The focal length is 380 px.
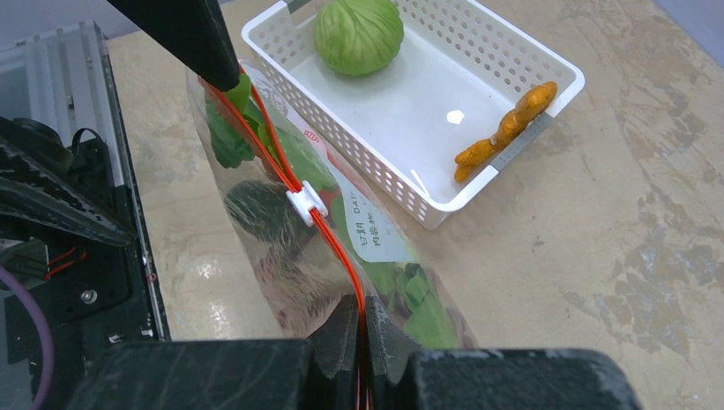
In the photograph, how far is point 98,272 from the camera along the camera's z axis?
15.11 inches

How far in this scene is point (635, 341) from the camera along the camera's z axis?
0.346 metres

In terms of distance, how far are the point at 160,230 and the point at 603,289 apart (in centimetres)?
45.6

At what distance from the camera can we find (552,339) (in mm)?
350

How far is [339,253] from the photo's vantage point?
0.140 metres

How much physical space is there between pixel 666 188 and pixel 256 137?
44.8 cm

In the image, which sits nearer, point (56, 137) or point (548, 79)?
point (56, 137)

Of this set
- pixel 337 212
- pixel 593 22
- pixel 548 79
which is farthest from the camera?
pixel 593 22

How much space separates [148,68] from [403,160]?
1.164 ft

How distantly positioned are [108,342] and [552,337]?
0.419 metres

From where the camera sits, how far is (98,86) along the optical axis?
484 millimetres

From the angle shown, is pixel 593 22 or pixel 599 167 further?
pixel 593 22

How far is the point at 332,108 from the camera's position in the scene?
45.7cm

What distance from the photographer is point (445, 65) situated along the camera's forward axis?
476mm

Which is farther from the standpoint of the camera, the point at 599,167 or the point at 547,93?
the point at 599,167

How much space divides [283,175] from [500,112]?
1.203 feet

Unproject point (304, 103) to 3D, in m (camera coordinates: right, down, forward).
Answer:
(-0.061, -0.107, 0.407)

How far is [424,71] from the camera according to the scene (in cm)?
47.3

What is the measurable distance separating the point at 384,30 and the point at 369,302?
35.6 centimetres

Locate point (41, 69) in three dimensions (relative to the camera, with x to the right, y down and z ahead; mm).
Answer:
(-416, -176, 498)

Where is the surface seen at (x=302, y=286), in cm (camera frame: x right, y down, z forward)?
(-2.7, 3.7, 17.6)

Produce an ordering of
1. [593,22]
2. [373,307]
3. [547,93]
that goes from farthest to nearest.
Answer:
[593,22], [547,93], [373,307]

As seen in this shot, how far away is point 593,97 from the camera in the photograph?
455mm
